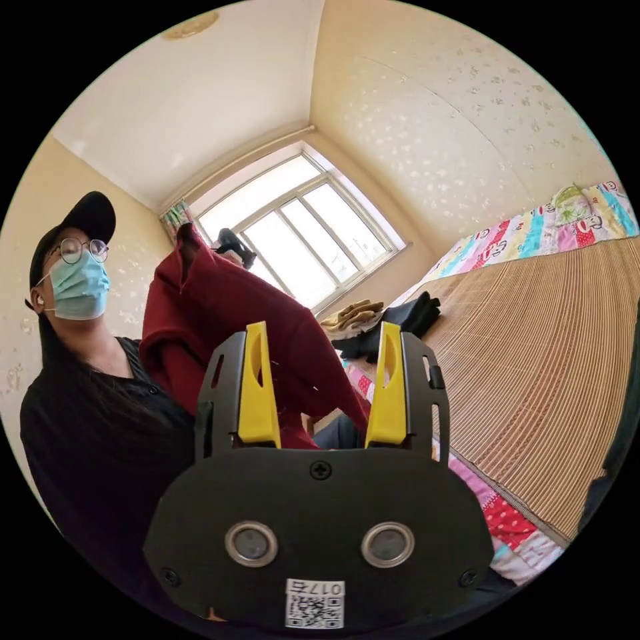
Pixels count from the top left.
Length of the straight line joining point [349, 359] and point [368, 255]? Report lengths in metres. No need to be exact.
1.52 metres
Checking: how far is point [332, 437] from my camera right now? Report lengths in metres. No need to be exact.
0.68 metres
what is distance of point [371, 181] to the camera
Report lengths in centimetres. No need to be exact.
187 centimetres
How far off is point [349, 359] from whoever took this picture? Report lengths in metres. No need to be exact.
1.16 metres
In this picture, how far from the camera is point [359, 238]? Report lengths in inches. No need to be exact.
84 inches
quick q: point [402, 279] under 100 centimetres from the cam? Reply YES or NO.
NO
